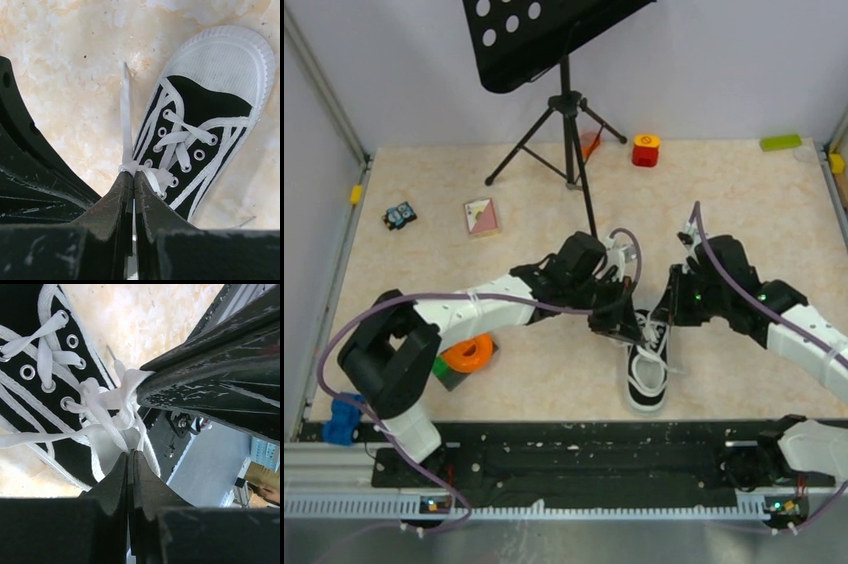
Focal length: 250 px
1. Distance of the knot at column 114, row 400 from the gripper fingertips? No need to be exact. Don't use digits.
Four centimetres
